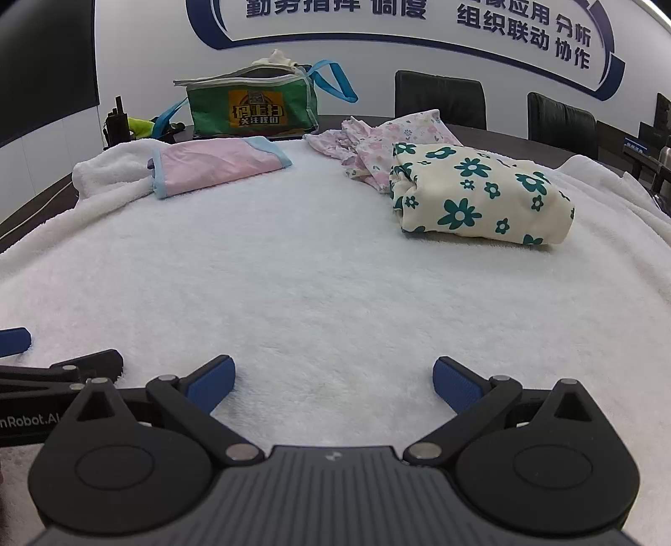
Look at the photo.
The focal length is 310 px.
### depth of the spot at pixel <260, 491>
roughly 4.4 centimetres

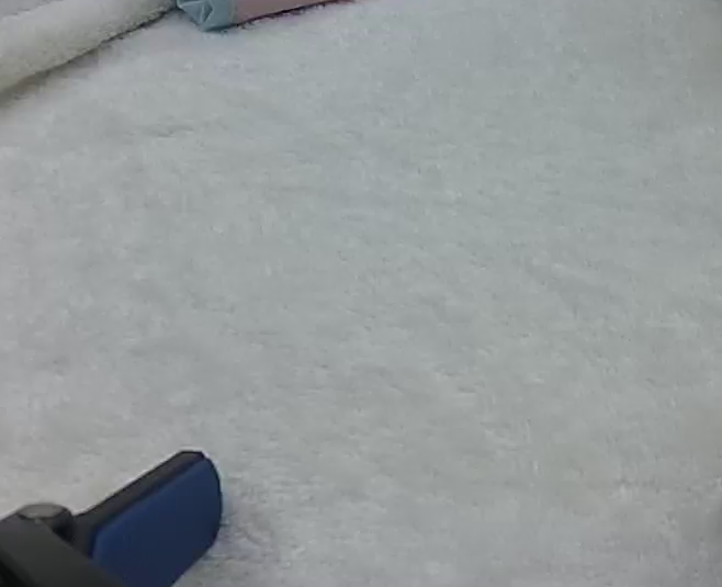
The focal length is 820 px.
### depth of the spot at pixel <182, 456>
roughly 14.3 centimetres

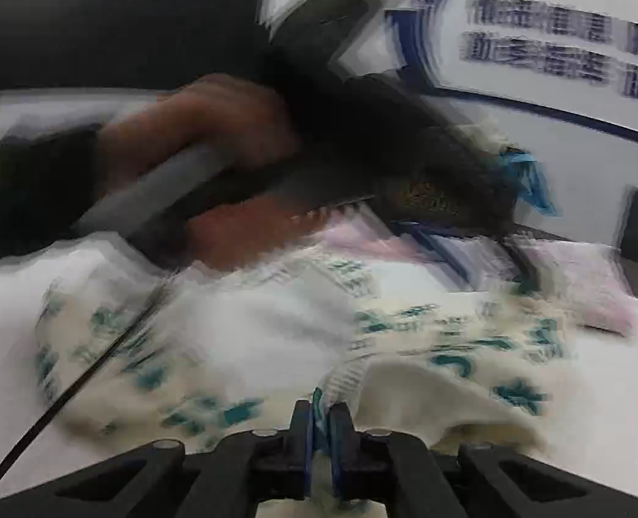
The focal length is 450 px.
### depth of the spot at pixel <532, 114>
roughly 233.4 centimetres

